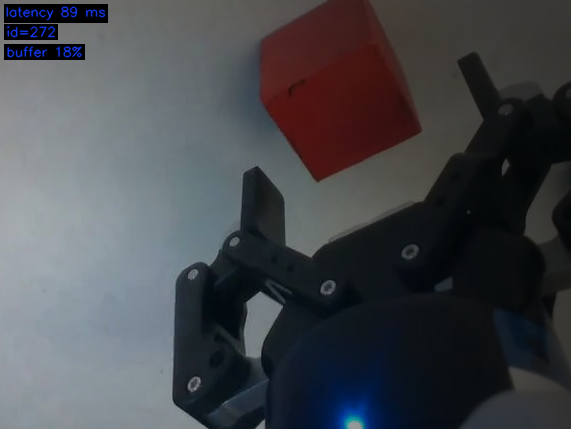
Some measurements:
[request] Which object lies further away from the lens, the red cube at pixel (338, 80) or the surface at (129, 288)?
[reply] the surface at (129, 288)
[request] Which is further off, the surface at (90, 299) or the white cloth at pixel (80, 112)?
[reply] the surface at (90, 299)
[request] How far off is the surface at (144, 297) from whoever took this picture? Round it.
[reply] 39 centimetres
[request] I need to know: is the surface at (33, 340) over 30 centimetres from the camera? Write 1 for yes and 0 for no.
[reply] 1
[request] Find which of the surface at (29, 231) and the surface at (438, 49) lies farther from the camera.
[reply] the surface at (29, 231)
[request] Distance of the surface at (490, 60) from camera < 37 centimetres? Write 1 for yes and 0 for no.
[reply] 1
